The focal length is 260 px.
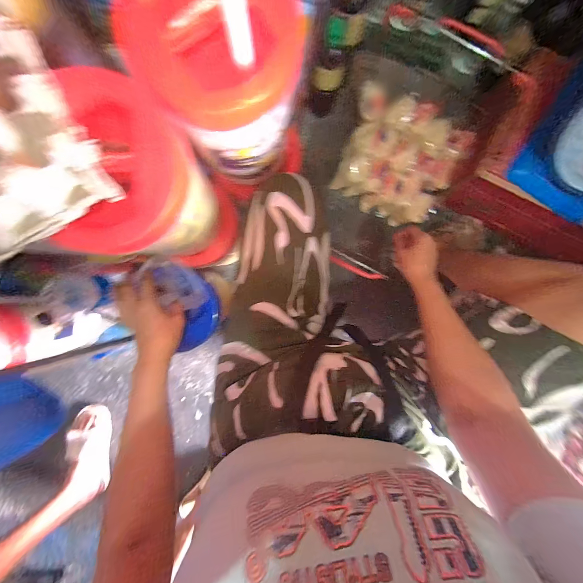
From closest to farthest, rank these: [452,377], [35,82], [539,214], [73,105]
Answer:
[35,82]
[73,105]
[452,377]
[539,214]

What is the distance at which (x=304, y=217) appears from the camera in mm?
384

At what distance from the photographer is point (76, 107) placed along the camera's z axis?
0.707ft

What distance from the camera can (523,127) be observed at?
506 mm

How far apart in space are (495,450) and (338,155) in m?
0.696

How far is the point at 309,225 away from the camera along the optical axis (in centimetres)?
38.6

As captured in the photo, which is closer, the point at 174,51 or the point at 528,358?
the point at 174,51

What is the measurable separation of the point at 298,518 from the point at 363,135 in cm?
71.3

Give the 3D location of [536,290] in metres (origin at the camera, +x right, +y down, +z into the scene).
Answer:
(0.503, -0.002, 0.532)

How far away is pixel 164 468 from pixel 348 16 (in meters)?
0.790

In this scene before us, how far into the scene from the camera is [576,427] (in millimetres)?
396

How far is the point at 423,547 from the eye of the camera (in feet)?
0.504

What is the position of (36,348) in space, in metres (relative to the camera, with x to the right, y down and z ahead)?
(-0.536, 0.120, 0.544)

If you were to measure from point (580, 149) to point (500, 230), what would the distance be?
22.7 cm

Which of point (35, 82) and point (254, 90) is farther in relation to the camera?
point (254, 90)

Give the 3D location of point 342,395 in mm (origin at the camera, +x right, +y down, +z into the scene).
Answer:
(56, 115, 287)

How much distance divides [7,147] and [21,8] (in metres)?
0.176

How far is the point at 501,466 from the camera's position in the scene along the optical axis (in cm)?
23.5

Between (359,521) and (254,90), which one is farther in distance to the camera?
(254,90)

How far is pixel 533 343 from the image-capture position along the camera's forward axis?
1.064 feet

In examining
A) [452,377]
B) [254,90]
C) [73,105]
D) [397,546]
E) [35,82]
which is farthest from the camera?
[452,377]

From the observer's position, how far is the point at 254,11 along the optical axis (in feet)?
0.740

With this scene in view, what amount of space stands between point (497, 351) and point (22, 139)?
0.554 meters
